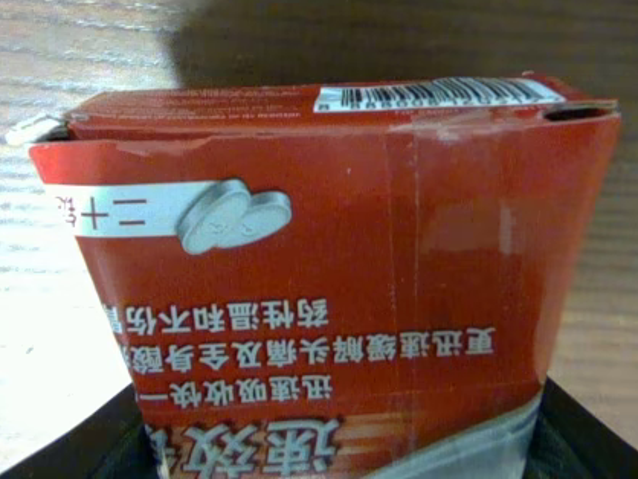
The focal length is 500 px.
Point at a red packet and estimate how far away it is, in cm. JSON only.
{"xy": [325, 228], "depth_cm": 6.0}
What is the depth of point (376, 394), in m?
0.070
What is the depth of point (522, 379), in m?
0.070
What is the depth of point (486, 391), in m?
0.070
